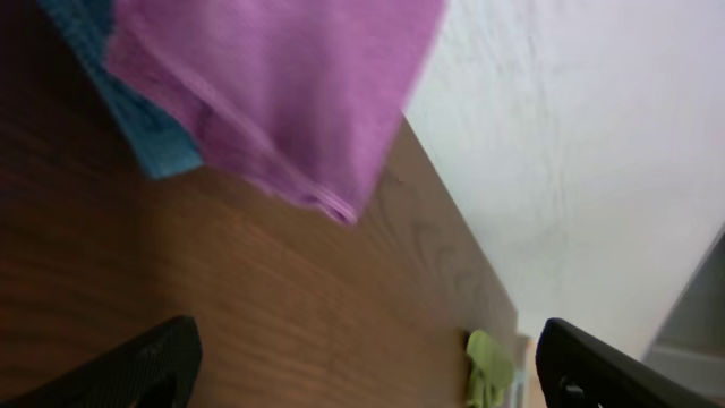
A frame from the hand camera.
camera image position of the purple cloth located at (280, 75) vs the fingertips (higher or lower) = higher
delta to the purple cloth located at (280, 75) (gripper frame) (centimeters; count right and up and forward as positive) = (-3.0, 5.6, 6.9)
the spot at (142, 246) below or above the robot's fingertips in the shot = above
